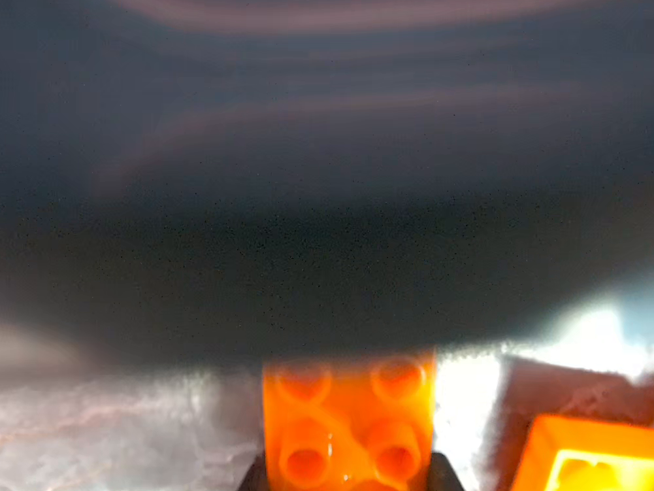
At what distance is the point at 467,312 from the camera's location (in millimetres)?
86

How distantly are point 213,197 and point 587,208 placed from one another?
69 millimetres

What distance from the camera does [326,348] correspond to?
3.50 inches

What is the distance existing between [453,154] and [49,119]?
6.9 centimetres

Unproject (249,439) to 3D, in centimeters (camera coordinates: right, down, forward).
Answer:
(-1.6, 3.8, 9.6)

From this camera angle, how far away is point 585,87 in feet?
0.239

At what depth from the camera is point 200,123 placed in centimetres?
7.5

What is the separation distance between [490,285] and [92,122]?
0.077 meters

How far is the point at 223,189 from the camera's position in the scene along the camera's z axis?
7.9 centimetres

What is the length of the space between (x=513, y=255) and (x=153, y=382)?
0.075 m

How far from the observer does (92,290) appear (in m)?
0.085

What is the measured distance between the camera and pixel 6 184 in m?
0.079

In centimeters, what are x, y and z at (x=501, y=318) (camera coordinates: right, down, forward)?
(3.5, 1.3, 8.7)

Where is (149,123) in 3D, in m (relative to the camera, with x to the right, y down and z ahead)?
(-0.030, -0.019, 0.075)

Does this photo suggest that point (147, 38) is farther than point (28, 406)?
No

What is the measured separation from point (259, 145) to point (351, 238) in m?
0.023

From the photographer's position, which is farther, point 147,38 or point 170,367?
point 170,367

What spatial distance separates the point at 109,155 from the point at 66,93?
0.011 meters

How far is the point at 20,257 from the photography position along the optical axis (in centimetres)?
8.3

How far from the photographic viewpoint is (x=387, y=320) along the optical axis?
0.087 m
